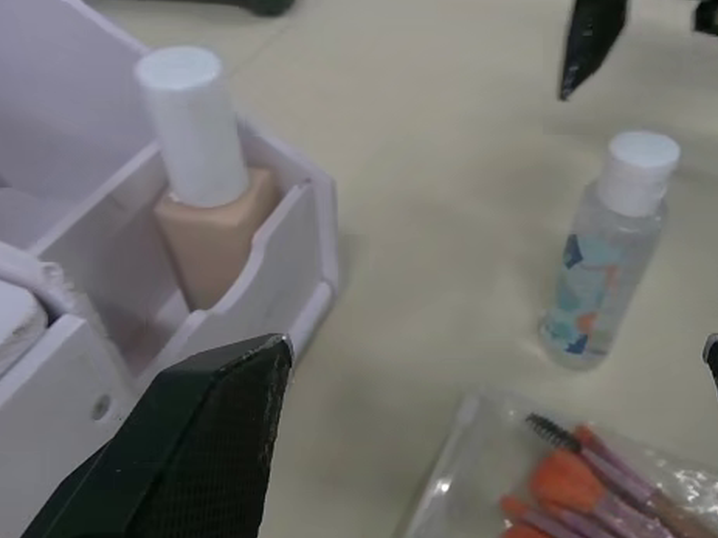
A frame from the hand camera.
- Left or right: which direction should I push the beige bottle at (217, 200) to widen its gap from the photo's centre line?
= left
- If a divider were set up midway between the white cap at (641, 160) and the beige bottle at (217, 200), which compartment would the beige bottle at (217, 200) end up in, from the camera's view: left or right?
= left
